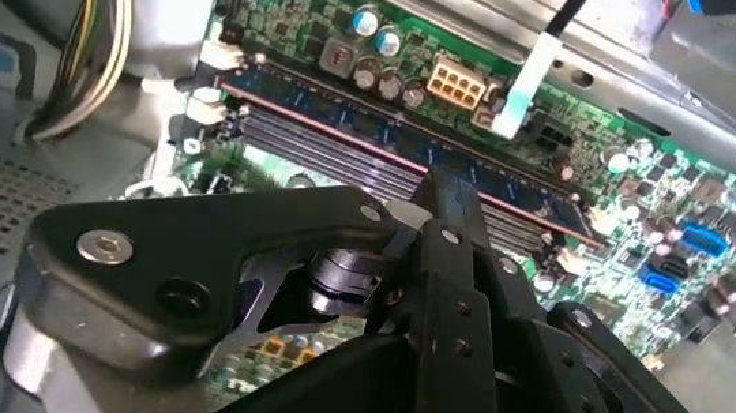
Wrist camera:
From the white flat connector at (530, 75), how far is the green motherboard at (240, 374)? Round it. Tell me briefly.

About 20 cm apart.

